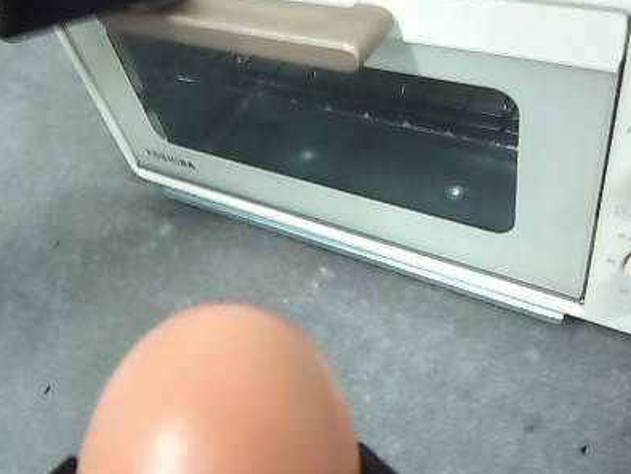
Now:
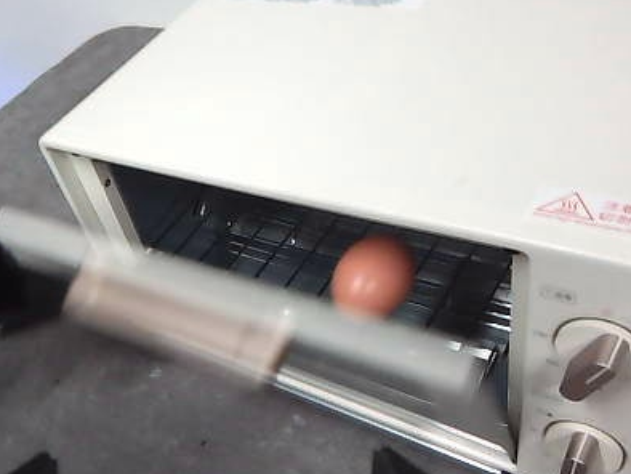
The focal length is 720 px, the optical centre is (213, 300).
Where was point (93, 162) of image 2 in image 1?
out of view
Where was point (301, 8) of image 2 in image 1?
out of view
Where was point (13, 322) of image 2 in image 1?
out of view
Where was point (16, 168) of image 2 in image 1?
hidden
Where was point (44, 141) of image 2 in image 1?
out of view
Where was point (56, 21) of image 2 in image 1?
out of view
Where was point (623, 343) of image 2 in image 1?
out of view
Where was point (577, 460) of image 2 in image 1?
out of view
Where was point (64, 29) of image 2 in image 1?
out of view
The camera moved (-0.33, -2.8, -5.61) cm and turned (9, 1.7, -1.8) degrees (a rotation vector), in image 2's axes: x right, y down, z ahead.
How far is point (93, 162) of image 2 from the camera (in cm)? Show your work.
Same point in image 1: out of view, so can't triangulate
Depth by eye ~ 45.2 cm
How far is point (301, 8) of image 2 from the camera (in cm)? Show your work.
Same point in image 1: out of view, so can't triangulate
Depth by eye ~ 46.4 cm
